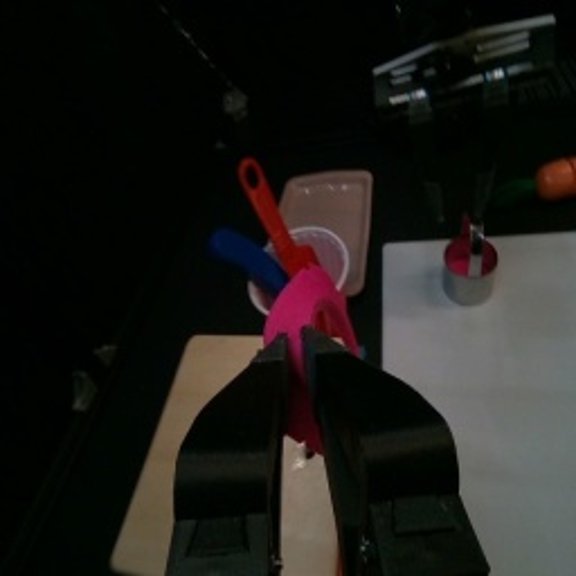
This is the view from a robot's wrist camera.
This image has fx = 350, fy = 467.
Give me the range from the camera to the spot at pixel (550, 392). Answer: 352 mm
what depth is the spot at pixel (523, 502) at Answer: 306 mm
Taking the spot at pixel (507, 428) as the closer one, how much farther is the spot at pixel (379, 237)? Answer: 192 mm
depth from camera for the spot at pixel (264, 403) Answer: 88 mm
